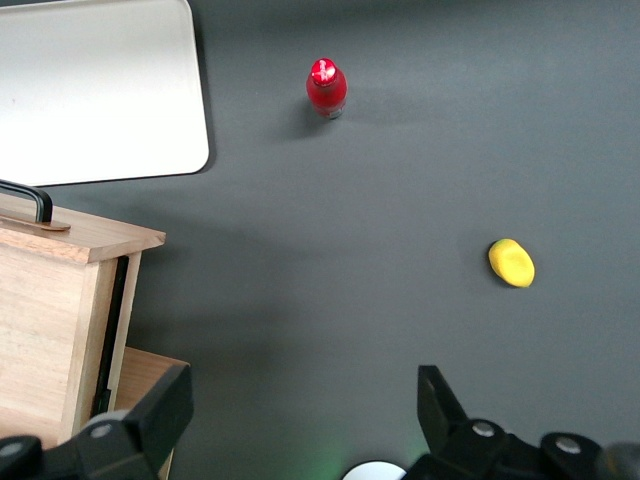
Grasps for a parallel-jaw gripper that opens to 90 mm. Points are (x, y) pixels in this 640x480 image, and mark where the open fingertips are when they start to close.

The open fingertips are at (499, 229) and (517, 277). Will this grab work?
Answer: No

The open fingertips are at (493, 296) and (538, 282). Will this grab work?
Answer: No

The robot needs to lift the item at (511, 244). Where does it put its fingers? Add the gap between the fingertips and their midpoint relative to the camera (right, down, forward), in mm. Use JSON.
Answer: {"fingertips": [[485, 270], [529, 254]], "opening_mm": 75, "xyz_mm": [295, 36, 621]}

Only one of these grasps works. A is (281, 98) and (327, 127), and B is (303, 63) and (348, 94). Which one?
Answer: B

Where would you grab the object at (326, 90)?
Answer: [[292, 79], [356, 84]]

